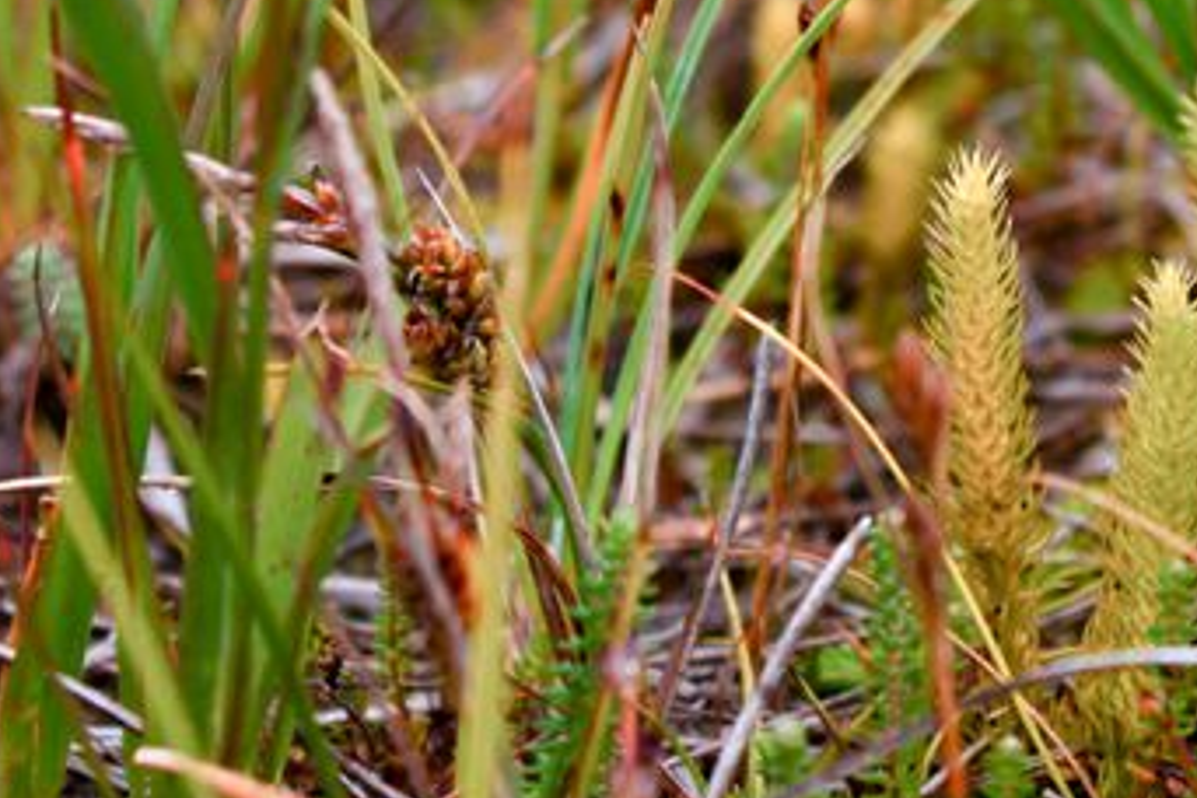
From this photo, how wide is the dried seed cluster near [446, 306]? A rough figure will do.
9 mm
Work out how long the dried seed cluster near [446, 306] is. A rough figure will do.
16 mm
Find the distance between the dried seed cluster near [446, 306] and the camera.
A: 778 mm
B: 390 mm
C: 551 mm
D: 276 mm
B
